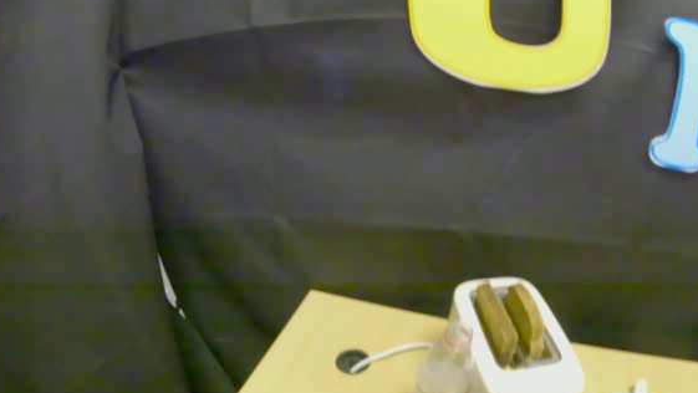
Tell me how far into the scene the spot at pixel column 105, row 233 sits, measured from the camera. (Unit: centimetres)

~71.2 centimetres.

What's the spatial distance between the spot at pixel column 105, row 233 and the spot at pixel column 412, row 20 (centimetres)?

~72.8 centimetres.

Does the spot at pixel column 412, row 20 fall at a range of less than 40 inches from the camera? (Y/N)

Y.

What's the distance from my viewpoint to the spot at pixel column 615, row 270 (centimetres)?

~63.7 centimetres.

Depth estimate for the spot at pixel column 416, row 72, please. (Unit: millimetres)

~602 millimetres.

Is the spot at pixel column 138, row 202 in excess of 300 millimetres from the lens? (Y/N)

Y.

